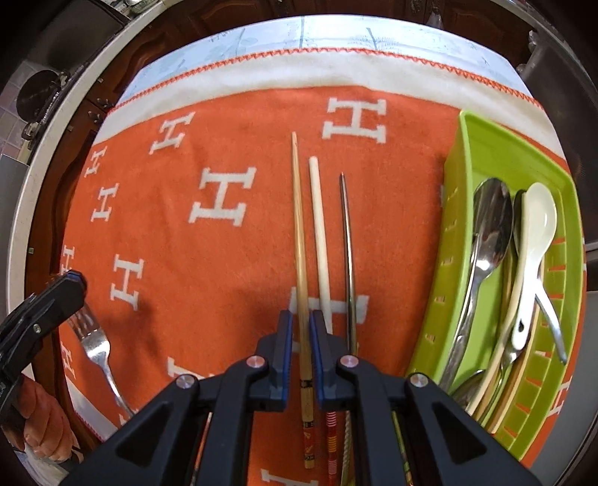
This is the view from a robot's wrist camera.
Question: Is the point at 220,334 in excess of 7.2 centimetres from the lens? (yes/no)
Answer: Yes

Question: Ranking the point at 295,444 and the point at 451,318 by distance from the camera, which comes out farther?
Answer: The point at 295,444

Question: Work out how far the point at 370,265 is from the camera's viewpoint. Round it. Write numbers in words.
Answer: Thirteen centimetres

